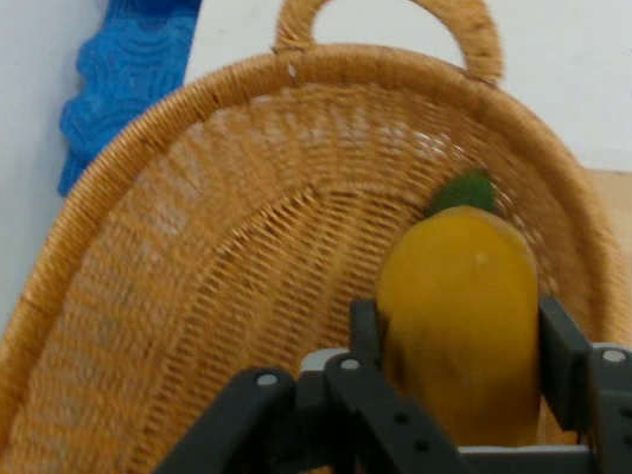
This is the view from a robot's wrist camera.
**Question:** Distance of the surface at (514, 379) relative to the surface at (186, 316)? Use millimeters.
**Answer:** 252 millimeters

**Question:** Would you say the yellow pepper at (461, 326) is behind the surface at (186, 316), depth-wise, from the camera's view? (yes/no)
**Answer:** no

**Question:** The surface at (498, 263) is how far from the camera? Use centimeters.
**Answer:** 17.9 centimeters

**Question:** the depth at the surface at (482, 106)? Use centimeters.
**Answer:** 32.4 centimeters

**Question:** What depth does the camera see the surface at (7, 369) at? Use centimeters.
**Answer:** 33.8 centimeters

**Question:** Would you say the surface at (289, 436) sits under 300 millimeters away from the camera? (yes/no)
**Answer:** yes

